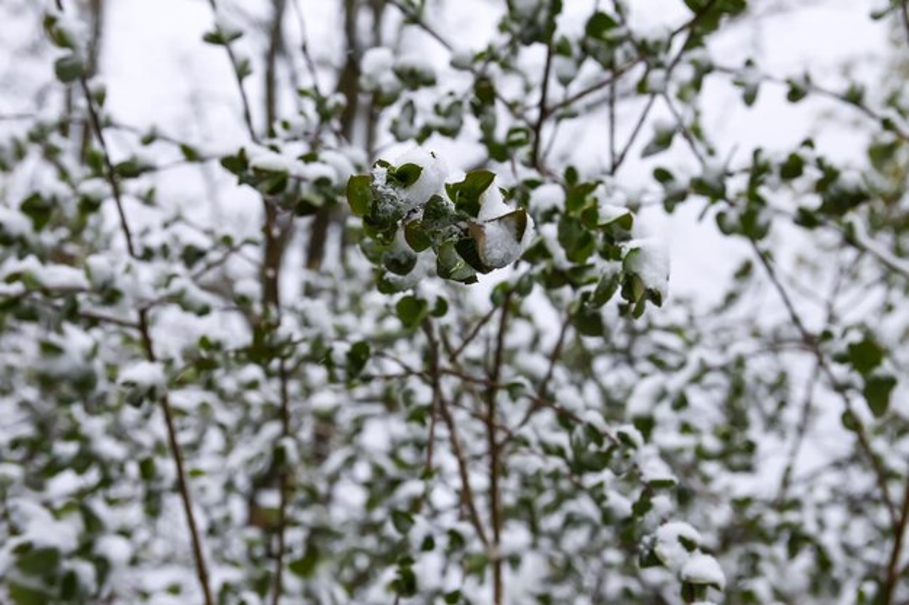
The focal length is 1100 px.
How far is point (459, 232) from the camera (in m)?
0.49
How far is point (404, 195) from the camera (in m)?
0.48
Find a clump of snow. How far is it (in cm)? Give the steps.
Location: (500, 229)
Opposite edges: (490, 184), (508, 264)
Apparent size = sqrt((508 - 490)**2 + (264 - 184)**2) = 82 px
Physical size ~ 3.5 cm
Distance from the camera = focal length * physical size / apparent size = 1100 * 3.5 / 82 = 47.0 cm
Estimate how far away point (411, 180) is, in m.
0.48
